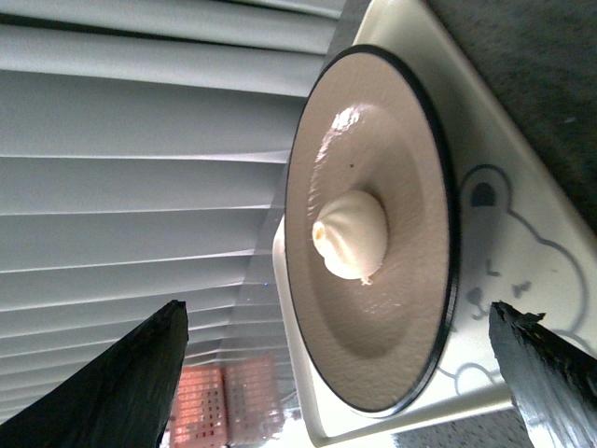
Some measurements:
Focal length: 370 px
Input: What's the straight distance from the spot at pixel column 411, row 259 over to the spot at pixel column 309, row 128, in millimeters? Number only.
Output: 140
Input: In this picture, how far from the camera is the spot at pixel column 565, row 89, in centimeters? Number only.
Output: 14.3
